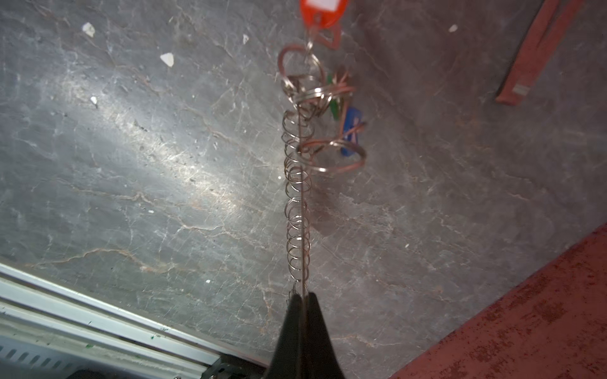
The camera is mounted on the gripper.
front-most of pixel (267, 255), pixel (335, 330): pixel (267, 255)
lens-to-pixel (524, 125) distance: 9.8 in
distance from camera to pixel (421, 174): 9.8 in
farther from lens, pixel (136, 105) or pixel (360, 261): pixel (360, 261)
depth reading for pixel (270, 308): 11.5 in
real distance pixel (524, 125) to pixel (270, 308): 14.9 in
